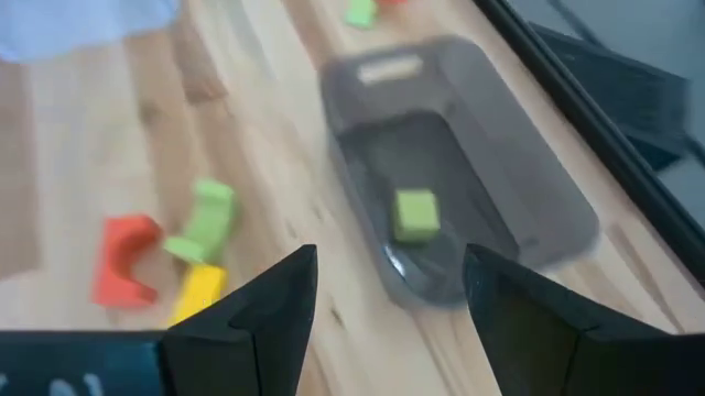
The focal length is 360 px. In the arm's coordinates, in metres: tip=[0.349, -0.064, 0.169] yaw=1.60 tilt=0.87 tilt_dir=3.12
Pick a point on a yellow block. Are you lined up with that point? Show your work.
Yellow block: pixel (206, 276)
Going straight down, the gripper lands at: (356, 340)
Gap right in the image: about -0.108 m
Gap up in the image: about 0.037 m
Image right, in the arm's axes = (cos(yaw), sin(yaw)) = (cos(1.60), sin(1.60)) = (-0.029, 1.000)
Image up, in the arm's axes = (-sin(yaw), cos(yaw)) = (-1.000, -0.029)
Move = gap right * image right + gap up * image up = -0.108 * (-0.029, 1.000) + 0.037 * (-1.000, -0.029) = (-0.034, -0.109) m
New position = tip + move = (0.349, -0.064) + (-0.034, -0.109) = (0.315, -0.173) m
Length of the move = sqrt((-0.034)^2 + (-0.109)^2) = 0.114 m
Lined up (within 0.02 m)? 0.114 >= 0.02, so no
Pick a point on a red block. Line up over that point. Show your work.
Red block: pixel (130, 231)
Going straight down, the gripper lands at: (356, 340)
Gap right in the image: about -0.165 m
Gap up in the image: about 0.066 m
Image right, in the arm's axes = (cos(yaw), sin(yaw)) = (cos(1.60), sin(1.60)) = (-0.029, 1.000)
Image up, in the arm's axes = (-sin(yaw), cos(yaw)) = (-1.000, -0.029)
Move = gap right * image right + gap up * image up = -0.165 * (-0.029, 1.000) + 0.066 * (-1.000, -0.029) = (-0.061, -0.167) m
New position = tip + move = (0.349, -0.064) + (-0.061, -0.167) = (0.288, -0.231) m
Length of the move = sqrt((-0.061)^2 + (-0.167)^2) = 0.178 m
Lined up to begin with (within 0.02 m)? 0.178 >= 0.02, so no
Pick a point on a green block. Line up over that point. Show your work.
Green block: pixel (416, 223)
Going straight down, the gripper lands at: (356, 340)
Gap right in the image: about 0.043 m
Gap up in the image: about 0.079 m
Image right, in the arm's axes = (cos(yaw), sin(yaw)) = (cos(1.60), sin(1.60)) = (-0.029, 1.000)
Image up, in the arm's axes = (-sin(yaw), cos(yaw)) = (-1.000, -0.029)
Move = gap right * image right + gap up * image up = 0.043 * (-0.029, 1.000) + 0.079 * (-1.000, -0.029) = (-0.080, 0.041) m
New position = tip + move = (0.349, -0.064) + (-0.080, 0.041) = (0.269, -0.023) m
Length of the move = sqrt((-0.080)^2 + 0.041^2) = 0.090 m
Lined up to begin with (within 0.02 m)? 0.090 >= 0.02, so no
